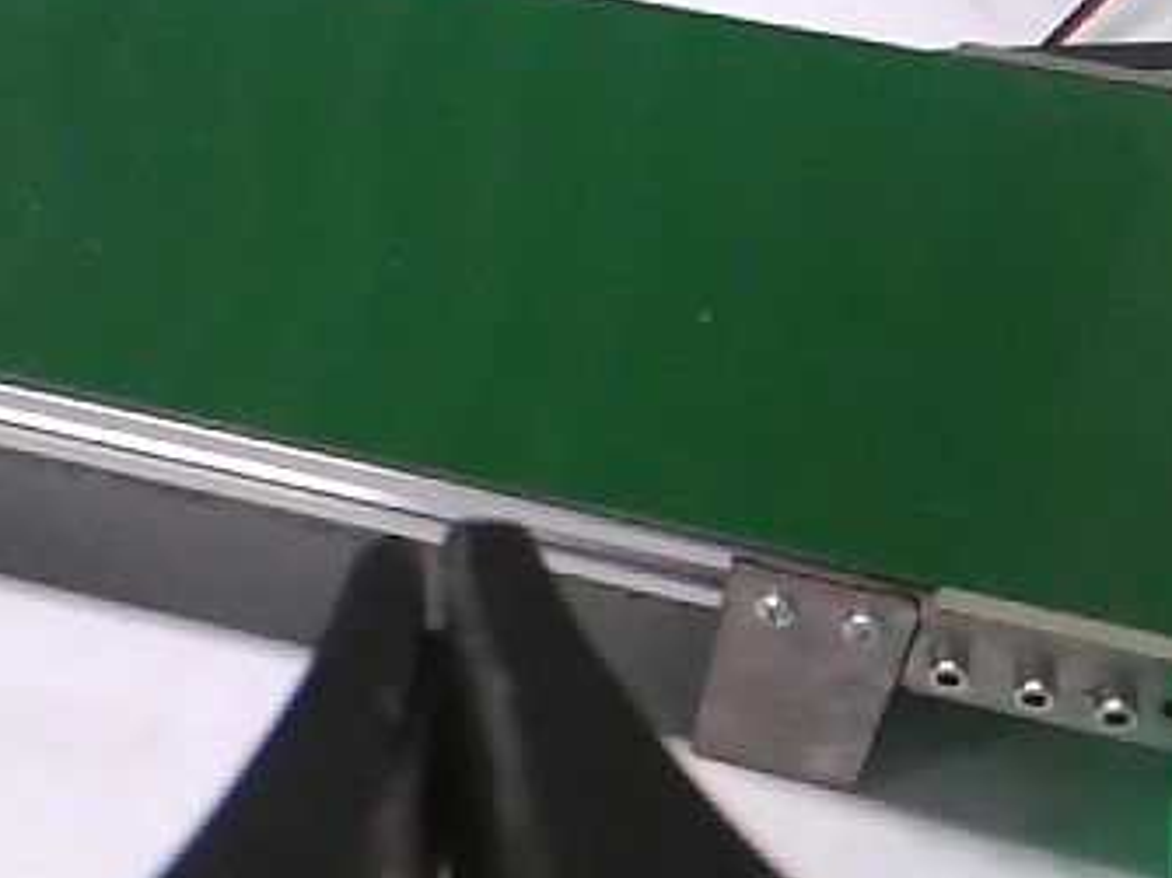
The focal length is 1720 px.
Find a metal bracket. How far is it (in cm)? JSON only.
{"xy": [806, 659], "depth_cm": 32.0}
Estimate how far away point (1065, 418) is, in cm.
33.1
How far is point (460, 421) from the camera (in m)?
0.326
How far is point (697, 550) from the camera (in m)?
0.311
